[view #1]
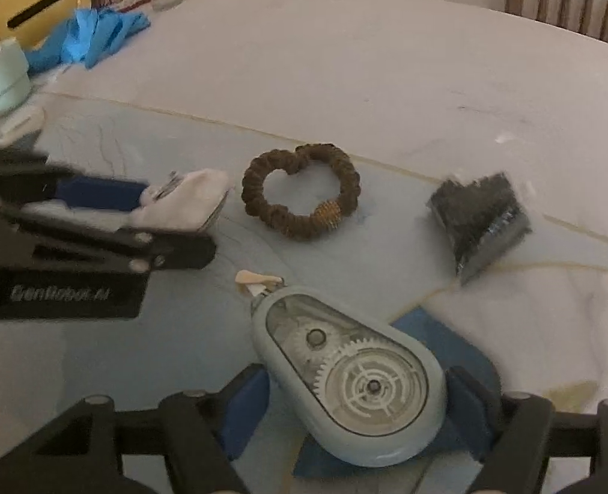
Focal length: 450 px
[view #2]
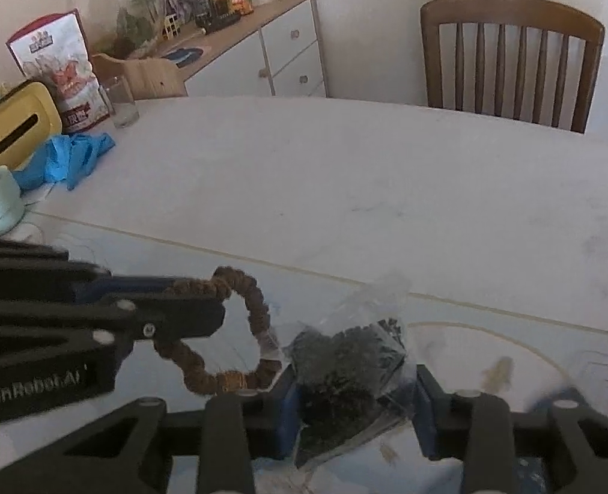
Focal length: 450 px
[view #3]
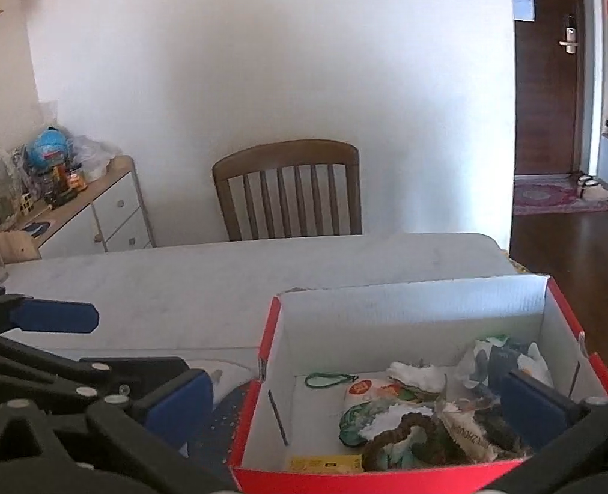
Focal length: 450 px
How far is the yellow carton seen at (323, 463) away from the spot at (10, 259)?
977 mm.
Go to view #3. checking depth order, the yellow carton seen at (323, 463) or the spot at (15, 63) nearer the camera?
The yellow carton seen at (323, 463).
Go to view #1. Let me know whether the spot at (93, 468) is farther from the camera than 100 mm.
No.
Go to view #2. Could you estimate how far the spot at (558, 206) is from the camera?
384 mm.
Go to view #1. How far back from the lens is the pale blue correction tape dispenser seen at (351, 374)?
134 mm.
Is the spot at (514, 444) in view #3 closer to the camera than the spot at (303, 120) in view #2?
Yes.
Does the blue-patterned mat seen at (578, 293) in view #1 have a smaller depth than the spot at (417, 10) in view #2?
Yes.
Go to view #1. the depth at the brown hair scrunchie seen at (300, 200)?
255 mm.
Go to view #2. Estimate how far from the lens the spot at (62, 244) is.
504 mm.
